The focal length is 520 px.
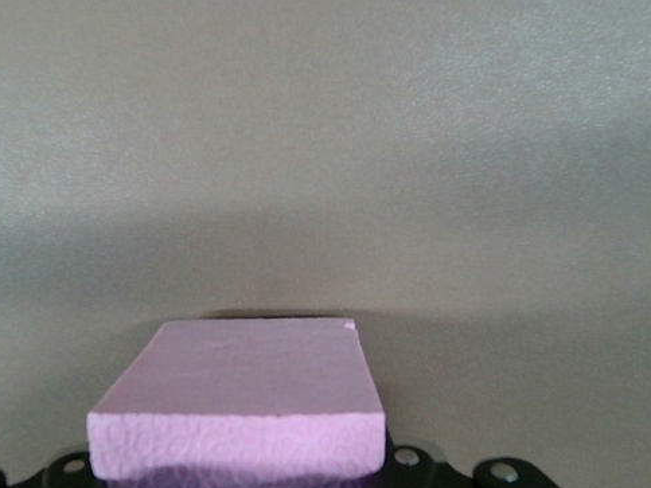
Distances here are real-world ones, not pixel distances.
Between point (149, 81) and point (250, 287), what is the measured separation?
0.08m

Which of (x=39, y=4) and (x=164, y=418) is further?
(x=39, y=4)

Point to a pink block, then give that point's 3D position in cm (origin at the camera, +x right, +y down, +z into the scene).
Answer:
(240, 395), at (-1.9, 3.3, 11.4)

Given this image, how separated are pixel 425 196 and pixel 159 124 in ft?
0.30

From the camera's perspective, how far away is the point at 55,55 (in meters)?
0.17

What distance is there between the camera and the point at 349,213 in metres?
0.17

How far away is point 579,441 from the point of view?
18.4cm

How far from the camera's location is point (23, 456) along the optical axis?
0.19 m

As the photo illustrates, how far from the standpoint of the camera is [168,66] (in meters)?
0.17

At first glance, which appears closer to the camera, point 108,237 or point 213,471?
point 213,471

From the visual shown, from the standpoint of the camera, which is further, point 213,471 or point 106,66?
point 106,66

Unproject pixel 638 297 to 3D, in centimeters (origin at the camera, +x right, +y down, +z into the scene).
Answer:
(10.2, 1.7, 17.7)

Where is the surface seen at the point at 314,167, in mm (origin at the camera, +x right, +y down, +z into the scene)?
(-4, -25, 171)

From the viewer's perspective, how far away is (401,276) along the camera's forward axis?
0.18 metres

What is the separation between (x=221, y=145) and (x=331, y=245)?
0.05 metres

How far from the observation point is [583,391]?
0.18 meters

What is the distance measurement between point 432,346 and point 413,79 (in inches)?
3.48

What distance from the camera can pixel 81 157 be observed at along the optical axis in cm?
17.1
